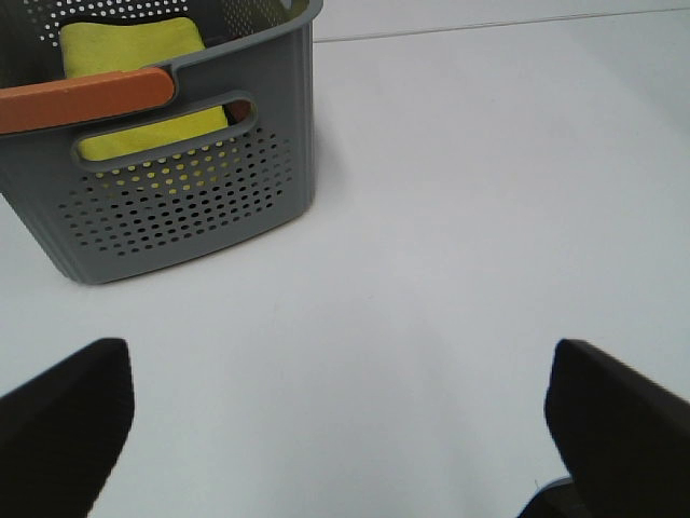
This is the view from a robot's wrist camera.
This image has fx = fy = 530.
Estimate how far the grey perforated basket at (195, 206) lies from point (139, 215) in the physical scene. 1.6 inches
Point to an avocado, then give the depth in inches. Avocado not found
